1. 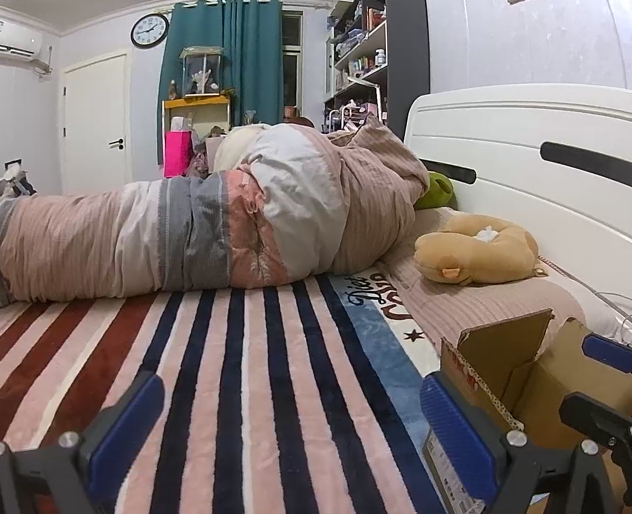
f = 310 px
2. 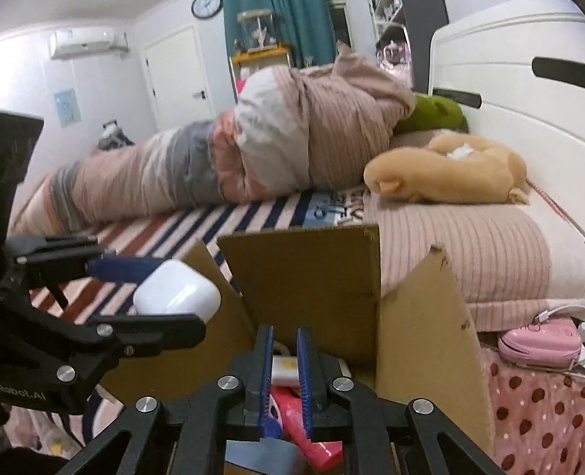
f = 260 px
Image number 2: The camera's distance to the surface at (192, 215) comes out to 711 mm.
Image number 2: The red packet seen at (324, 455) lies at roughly 158 mm from the camera.
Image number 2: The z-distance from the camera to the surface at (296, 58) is 2352 mm.
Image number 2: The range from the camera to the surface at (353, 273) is 197 mm.
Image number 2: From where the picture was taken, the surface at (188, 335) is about 108 mm away.
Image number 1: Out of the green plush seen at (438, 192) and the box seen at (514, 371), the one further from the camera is the green plush.
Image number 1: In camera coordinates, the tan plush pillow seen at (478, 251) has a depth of 537 mm.
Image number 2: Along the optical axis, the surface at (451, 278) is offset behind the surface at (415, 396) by 26 mm.
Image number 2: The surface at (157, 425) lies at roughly 53 mm from the camera.
